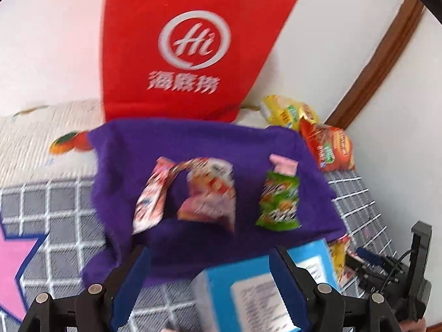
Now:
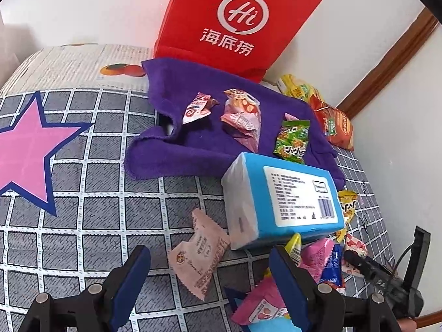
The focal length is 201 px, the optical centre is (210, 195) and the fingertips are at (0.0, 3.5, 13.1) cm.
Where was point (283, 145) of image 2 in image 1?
[267, 212]
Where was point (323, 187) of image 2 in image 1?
[314, 272]
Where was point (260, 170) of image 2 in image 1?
[227, 292]
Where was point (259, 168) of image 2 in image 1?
[226, 289]
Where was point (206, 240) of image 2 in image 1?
out of view
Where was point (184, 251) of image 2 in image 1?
out of view
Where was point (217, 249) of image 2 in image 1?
out of view
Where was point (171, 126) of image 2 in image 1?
[118, 248]
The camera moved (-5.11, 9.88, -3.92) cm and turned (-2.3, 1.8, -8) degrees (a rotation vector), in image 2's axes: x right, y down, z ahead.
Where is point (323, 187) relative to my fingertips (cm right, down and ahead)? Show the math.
Match in image 1: (314, 272)
Lens distortion: too large to triangulate
Depth by eye ≈ 22.8 cm
Right of the camera ≈ 14.4 cm
Down from the camera ≈ -1.0 cm
Offset = (right, down, depth) − fingertips = (14.4, -1.0, 22.8) − (0.0, 3.5, 13.1) = (14.4, -4.5, 9.7) cm
Between the fingers? no
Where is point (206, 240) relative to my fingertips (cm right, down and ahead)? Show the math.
Match in image 1: out of view, so can't triangulate
Depth by eye ≈ 17.6 cm
Right of the camera = (x − centre x) × depth ÷ focal length = (206 − 210) × 17.6 ÷ 201 = -0.4 cm
Down from the camera = (y − centre y) × depth ÷ focal length = (240 − 195) × 17.6 ÷ 201 = 3.9 cm
Offset = (right, down, depth) − fingertips = (-0.4, 3.9, 17.6) − (0.0, 3.5, 13.1) = (-0.4, 0.4, 4.5) cm
Between the fingers? no
